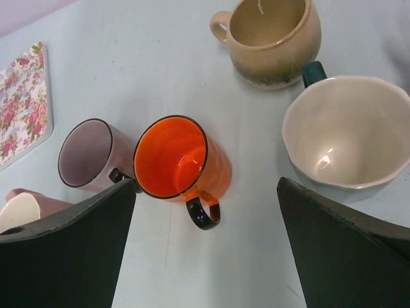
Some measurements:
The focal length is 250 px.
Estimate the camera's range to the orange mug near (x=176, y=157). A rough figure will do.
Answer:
~32 centimetres
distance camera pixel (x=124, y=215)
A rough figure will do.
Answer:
~13 centimetres
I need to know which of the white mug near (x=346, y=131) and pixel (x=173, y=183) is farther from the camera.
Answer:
pixel (x=173, y=183)
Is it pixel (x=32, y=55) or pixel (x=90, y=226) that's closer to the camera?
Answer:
pixel (x=90, y=226)
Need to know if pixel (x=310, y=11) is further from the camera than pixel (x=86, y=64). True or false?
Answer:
false
